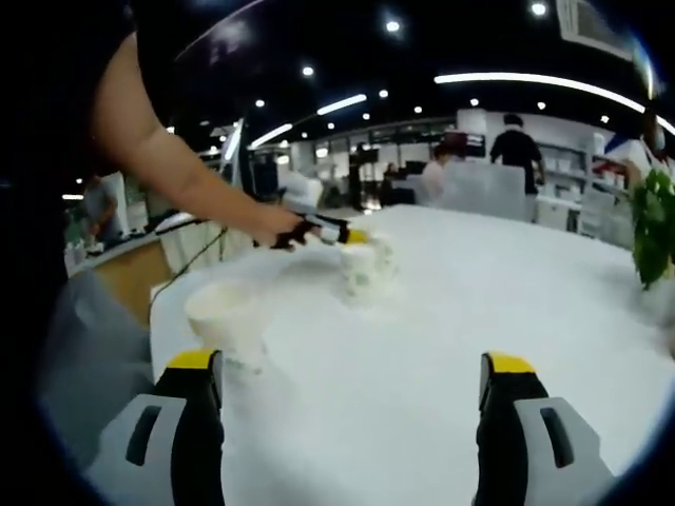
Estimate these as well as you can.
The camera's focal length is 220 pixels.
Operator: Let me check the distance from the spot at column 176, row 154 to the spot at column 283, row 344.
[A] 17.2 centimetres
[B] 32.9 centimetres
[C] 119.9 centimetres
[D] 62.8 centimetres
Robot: B
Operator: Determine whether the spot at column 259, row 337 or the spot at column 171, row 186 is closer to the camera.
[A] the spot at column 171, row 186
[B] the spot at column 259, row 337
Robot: B
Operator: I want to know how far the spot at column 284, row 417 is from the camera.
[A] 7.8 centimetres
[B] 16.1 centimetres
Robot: B
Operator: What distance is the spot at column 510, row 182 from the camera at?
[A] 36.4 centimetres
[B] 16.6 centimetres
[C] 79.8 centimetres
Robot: C
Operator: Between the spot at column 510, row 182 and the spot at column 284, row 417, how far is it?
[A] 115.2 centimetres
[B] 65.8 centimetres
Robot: A
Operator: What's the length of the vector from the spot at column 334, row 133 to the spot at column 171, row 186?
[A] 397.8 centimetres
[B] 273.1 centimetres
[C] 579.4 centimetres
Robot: C
